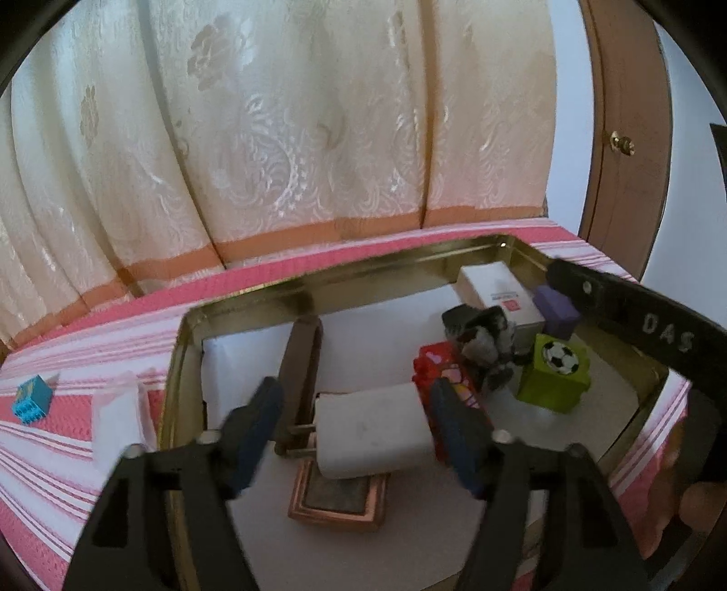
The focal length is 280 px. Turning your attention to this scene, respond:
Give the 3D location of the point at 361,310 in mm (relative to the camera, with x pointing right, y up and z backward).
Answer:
(4, 0, -226)

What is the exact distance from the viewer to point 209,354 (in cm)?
19.2

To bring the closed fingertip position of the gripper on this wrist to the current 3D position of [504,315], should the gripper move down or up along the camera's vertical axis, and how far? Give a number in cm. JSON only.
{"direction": "up", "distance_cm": 3.2}

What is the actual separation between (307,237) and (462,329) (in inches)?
9.74

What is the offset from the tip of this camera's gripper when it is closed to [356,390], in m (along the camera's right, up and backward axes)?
(0.001, -0.015, -0.040)

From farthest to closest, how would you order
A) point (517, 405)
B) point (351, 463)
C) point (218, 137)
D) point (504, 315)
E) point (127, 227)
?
point (127, 227) → point (218, 137) → point (517, 405) → point (504, 315) → point (351, 463)

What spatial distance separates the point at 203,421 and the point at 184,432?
0.094ft

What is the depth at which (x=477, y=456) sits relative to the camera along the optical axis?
0.066 meters

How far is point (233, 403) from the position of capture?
0.165 meters

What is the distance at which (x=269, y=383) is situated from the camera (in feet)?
0.330

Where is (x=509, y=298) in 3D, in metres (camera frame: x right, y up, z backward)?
(0.113, 0.009, -0.182)

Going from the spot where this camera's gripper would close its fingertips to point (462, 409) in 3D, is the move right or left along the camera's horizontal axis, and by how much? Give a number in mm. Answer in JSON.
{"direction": "right", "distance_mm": 38}

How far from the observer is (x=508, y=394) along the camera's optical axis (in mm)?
152

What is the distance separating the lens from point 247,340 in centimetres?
20.3

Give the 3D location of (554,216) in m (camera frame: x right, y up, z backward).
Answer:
(0.449, 0.214, -0.483)

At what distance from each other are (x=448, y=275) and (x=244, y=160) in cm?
24.1

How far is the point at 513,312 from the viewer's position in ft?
0.562

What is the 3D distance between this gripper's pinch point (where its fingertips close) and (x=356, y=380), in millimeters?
47

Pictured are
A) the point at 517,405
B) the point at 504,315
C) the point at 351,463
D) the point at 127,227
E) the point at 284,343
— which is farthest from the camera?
the point at 127,227

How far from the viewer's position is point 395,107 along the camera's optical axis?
245 millimetres

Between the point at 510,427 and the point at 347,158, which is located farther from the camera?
the point at 347,158

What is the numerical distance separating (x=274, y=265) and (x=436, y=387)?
26.2 cm

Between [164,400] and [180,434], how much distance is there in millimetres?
20

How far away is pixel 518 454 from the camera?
0.204ft

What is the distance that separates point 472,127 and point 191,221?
0.358 meters

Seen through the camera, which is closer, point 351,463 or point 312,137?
point 351,463

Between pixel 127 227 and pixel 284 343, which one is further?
pixel 127 227
